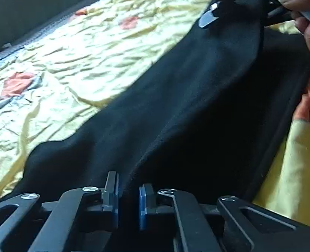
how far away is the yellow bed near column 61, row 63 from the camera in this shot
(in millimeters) I'd say 492 millimeters.
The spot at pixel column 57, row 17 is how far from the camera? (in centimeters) That's 152.4 centimeters.
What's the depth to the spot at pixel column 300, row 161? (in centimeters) The spot at pixel column 300, row 161 sits about 15.0 centimeters away.
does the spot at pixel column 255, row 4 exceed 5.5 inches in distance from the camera yes
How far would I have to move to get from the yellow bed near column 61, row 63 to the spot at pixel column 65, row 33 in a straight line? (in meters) My estimate is 0.283 meters.
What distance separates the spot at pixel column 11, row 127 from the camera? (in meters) Depth: 0.350 meters.
